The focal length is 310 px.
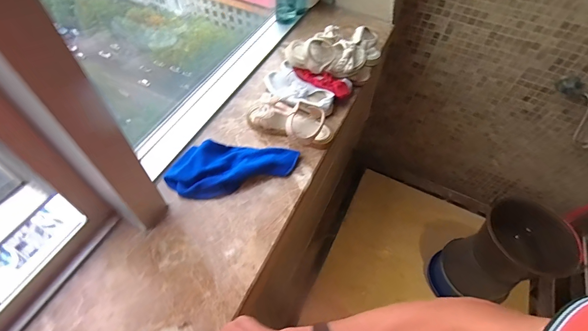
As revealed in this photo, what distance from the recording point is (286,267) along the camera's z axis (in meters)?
1.307

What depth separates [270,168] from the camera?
627 millimetres

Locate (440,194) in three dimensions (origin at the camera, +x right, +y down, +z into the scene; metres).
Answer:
(0.742, 0.147, 1.577)

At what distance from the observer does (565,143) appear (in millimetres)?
1114

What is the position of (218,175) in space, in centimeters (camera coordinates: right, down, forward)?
(-15.0, 2.0, 61.2)

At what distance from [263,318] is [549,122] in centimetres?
125.4

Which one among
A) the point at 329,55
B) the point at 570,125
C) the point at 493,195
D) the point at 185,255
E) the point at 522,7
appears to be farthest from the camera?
the point at 493,195

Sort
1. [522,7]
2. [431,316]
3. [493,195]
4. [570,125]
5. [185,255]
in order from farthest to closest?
[493,195] > [570,125] > [522,7] > [185,255] > [431,316]

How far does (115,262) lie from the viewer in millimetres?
528

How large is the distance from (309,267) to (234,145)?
0.837 meters

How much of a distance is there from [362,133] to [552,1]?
0.829 metres

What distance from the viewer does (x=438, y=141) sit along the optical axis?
1.370 m

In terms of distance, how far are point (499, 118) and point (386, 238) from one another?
2.136ft

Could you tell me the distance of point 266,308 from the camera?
3.984 ft

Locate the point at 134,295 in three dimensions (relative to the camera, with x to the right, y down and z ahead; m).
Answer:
(-0.256, 0.208, 0.498)

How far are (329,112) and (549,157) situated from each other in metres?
1.011

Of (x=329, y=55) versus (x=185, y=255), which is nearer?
(x=185, y=255)

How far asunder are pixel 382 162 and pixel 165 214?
1262mm

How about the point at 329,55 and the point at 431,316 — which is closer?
the point at 431,316

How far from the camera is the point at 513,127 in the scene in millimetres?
1164

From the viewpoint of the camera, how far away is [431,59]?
43.34 inches

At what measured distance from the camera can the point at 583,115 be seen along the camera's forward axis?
39.82 inches

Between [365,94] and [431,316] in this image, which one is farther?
[365,94]
